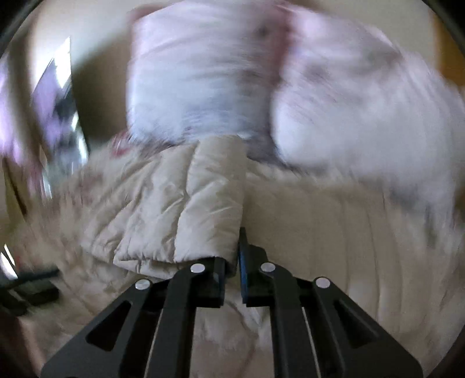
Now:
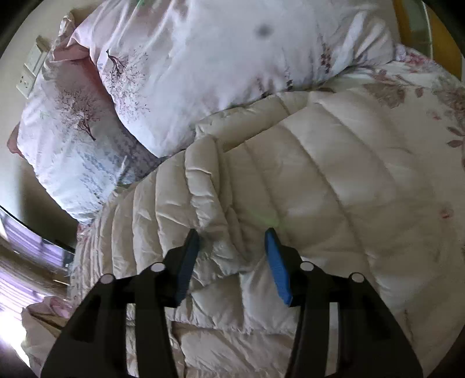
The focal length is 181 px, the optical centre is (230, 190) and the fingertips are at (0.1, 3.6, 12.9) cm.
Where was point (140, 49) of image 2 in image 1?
[344, 85]
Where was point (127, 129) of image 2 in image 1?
[271, 116]
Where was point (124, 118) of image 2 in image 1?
[286, 109]
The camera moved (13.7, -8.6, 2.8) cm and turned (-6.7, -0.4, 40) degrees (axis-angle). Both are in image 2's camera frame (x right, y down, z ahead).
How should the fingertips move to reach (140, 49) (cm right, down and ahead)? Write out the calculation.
Match in image 1: (344, 85)
Lens distortion: too large to triangulate
Depth ≈ 16.7 cm
Right of the camera ≈ -12.3 cm
Down from the camera ≈ -19.3 cm
From the fingertips = (right, down, depth) - fingertips = (-12.3, -19.3, 16.7) - (0.1, 3.6, 12.9) = (-12.4, -22.9, 3.8) cm
Between the fingers? no
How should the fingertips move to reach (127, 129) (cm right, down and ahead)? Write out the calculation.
Match in image 1: (271, 116)
Lens distortion: too large to triangulate
Depth ≈ 26.4 cm
Right of the camera ≈ -17.8 cm
Down from the camera ≈ -10.6 cm
From the fingertips = (right, down, depth) - fingertips = (-17.8, -10.6, 26.4) - (0.1, 3.6, 12.9) = (-17.9, -14.2, 13.5) cm
Between the fingers? no
